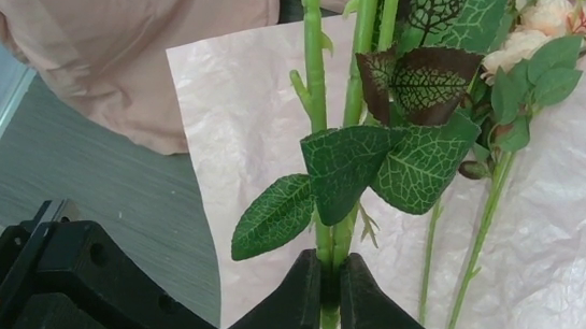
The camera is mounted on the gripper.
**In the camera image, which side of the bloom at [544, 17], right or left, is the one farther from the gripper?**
right

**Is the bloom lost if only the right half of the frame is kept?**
no

